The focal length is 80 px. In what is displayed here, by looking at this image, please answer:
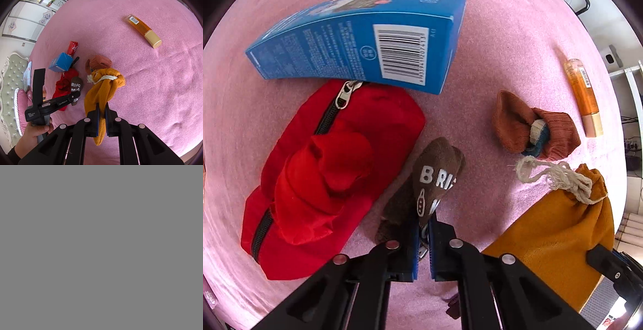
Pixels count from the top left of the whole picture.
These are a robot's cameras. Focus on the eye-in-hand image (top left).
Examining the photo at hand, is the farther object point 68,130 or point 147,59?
point 147,59

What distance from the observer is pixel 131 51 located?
0.570 ft

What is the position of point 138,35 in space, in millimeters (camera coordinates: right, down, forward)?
(100, -134, 161)

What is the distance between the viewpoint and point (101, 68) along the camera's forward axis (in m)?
0.17

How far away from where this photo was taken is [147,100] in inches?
5.99

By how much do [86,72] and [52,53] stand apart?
1.158 feet

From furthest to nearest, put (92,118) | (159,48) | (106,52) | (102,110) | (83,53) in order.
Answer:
(83,53) → (106,52) → (159,48) → (102,110) → (92,118)

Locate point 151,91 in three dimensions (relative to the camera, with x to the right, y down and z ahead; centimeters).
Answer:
(11.3, 1.4, 14.9)

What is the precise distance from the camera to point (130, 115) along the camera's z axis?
6.73 inches

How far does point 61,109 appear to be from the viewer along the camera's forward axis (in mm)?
295

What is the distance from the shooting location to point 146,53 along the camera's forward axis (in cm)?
15.3

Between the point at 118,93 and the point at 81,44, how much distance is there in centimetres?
22.7

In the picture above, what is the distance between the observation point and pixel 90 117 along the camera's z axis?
0.09 meters

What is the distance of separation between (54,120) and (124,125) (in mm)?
478

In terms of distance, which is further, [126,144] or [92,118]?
[92,118]

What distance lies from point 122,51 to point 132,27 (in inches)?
3.41

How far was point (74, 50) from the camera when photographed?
0.28 metres
